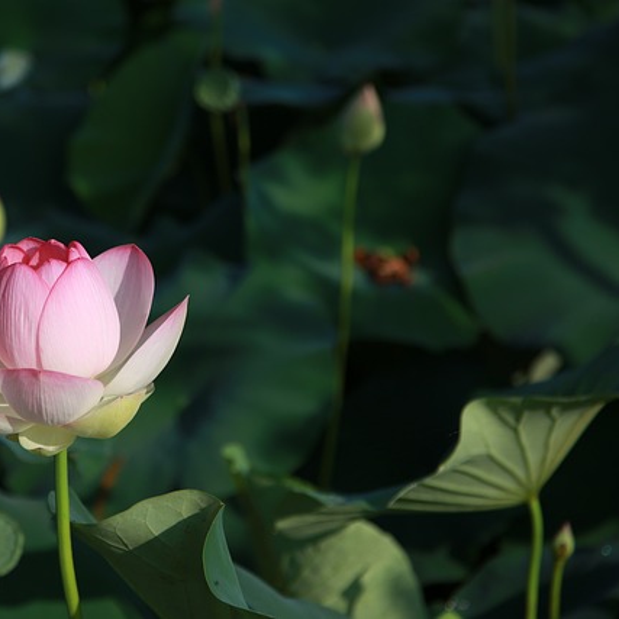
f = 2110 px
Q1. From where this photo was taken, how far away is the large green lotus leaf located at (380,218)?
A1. about 252 centimetres

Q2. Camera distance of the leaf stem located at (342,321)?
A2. about 235 centimetres

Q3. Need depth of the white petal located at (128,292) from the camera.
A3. about 146 centimetres

